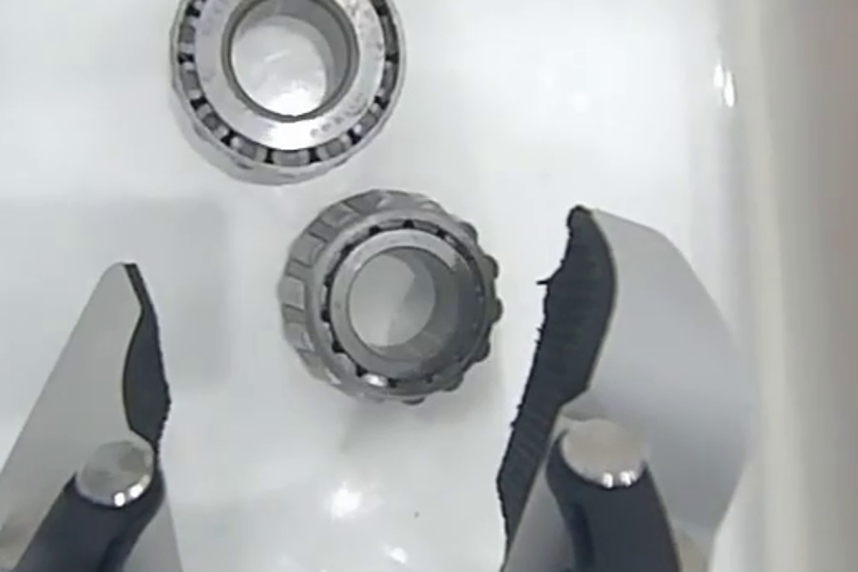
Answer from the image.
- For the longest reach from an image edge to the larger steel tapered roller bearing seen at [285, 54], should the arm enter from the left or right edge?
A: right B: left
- A: right
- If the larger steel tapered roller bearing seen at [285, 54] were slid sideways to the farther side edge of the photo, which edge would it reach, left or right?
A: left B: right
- B: right
